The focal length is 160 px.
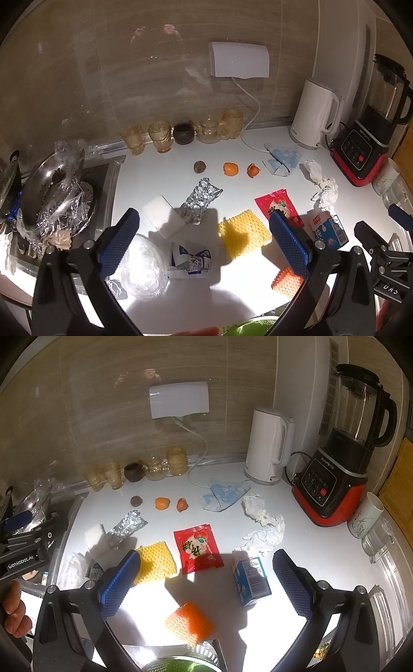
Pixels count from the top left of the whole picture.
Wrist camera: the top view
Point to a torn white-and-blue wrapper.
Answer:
(189, 261)

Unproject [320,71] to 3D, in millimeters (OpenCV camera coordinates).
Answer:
(492, -408, 435)

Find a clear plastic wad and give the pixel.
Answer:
(145, 269)

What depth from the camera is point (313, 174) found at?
0.38m

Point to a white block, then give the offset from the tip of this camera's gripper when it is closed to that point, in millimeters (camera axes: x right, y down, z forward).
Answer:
(162, 216), offset (-92, 75, 210)

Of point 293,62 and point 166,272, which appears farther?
point 293,62

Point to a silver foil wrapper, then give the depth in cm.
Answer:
(200, 200), 38.7 cm

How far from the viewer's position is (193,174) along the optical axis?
45.2cm

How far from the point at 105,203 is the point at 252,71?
0.59 metres

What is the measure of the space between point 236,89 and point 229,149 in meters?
0.22

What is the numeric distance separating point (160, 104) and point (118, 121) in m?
0.16

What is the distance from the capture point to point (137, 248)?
288 mm

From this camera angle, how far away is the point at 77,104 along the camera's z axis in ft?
1.26

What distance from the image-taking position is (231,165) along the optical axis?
445mm

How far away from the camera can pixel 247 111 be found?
57.4 centimetres

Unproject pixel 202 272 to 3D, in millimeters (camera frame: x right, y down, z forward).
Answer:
(-2, 200, 255)

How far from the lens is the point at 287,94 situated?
548 millimetres

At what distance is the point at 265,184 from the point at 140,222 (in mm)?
343

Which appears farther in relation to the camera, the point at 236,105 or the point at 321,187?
the point at 236,105

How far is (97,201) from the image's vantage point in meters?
0.38

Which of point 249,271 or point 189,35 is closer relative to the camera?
point 249,271
